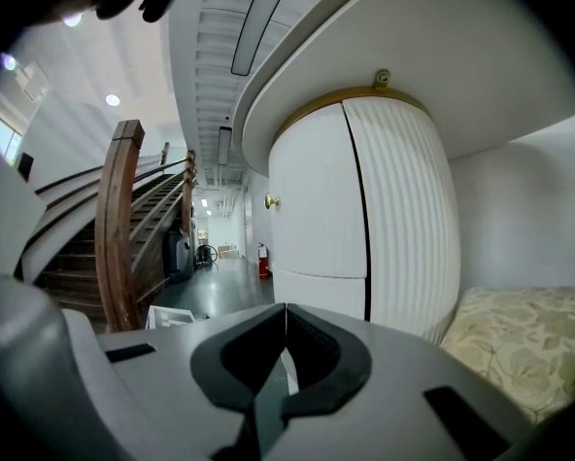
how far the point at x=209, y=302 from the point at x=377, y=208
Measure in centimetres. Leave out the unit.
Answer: 143.1
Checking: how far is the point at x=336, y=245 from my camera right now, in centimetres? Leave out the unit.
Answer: 16.0
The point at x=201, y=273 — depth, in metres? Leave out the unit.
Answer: 2.215
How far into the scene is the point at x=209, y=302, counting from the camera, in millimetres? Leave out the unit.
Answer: 1135
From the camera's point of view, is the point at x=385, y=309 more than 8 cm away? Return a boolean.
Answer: True
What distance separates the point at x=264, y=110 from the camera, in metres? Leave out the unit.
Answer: 0.199
